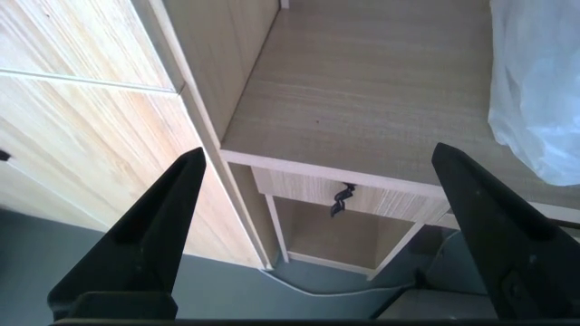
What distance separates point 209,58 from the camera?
32.7cm

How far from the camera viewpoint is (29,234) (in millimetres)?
1106

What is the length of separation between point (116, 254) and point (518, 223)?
11.4 centimetres

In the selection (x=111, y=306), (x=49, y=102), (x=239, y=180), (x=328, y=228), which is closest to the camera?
(x=111, y=306)

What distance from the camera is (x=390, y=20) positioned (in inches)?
20.97

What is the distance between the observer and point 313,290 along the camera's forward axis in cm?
98.5

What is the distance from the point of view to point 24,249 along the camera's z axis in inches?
42.33

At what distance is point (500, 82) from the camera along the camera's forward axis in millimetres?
390

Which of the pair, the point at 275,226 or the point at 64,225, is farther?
the point at 64,225

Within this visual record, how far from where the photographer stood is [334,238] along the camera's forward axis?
94.0 cm

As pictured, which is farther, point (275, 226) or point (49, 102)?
point (275, 226)

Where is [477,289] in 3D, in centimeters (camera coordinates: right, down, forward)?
(61.5, 40.0, 96.4)

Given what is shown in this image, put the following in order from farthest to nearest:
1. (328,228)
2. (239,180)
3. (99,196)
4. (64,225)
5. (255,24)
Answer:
(64,225) > (328,228) > (99,196) > (239,180) > (255,24)

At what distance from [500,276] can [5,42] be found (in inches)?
16.30

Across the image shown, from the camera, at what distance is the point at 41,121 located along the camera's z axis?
396 mm

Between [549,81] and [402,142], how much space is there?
15.9cm

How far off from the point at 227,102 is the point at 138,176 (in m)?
0.218

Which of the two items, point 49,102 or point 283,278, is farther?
point 283,278

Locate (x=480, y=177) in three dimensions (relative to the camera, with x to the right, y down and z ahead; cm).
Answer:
(6.5, 0.3, 10.1)

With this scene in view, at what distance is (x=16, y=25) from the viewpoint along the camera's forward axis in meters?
0.258

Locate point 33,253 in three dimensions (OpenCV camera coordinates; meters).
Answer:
(-0.942, 0.312, 1.068)

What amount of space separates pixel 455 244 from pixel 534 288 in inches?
43.93

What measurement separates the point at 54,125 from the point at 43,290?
936 mm
